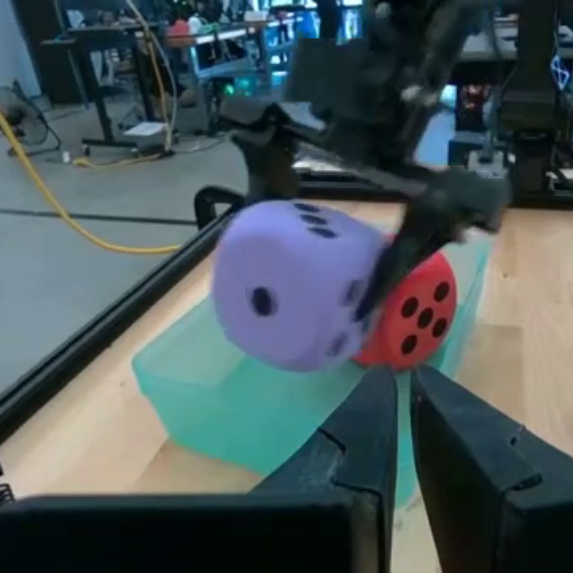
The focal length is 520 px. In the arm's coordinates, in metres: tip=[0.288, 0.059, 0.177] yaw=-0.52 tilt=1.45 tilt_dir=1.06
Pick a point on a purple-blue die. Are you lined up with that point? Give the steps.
Purple-blue die: at (295, 287)
Where the gripper would land, going straight down: below the image
Gap right in the image ≈ -0.044 m
Gap up in the image ≈ 0.155 m
Image right, in the arm's axes = (cos(yaw), sin(yaw)) = (cos(-0.52), sin(-0.52)) = (0.868, -0.497)
Image up, in the arm's axes = (-sin(yaw), cos(yaw)) = (0.497, 0.868)
Move = gap right × image right + gap up × image up = -0.044 × (0.868, -0.497) + 0.155 × (0.497, 0.868) = (0.039, 0.156) m
New position = tip + move = (0.288, 0.059) + (0.039, 0.156) = (0.327, 0.215) m
Length of the move = √(0.039² + 0.156²) = 0.161 m
Lined up (within 0.02 m)? 0.161 ≥ 0.02, so no
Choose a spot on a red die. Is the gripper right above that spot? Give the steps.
Red die: at (420, 311)
Where the gripper would land, going straight down: below the image
Gap right in the image ≈ 0.032 m
Gap up in the image ≈ 0.228 m
Image right, in the arm's axes = (cos(yaw), sin(yaw)) = (cos(-0.52), sin(-0.52)) = (0.868, -0.497)
Image up, in the arm's axes = (-sin(yaw), cos(yaw)) = (0.497, 0.868)
Move = gap right × image right + gap up × image up = 0.032 × (0.868, -0.497) + 0.228 × (0.497, 0.868) = (0.141, 0.182) m
New position = tip + move = (0.288, 0.059) + (0.141, 0.182) = (0.429, 0.241) m
Length of the move = √(0.141² + 0.182²) = 0.230 m
Lined up (within 0.02 m)? 0.230 ≥ 0.02, so no
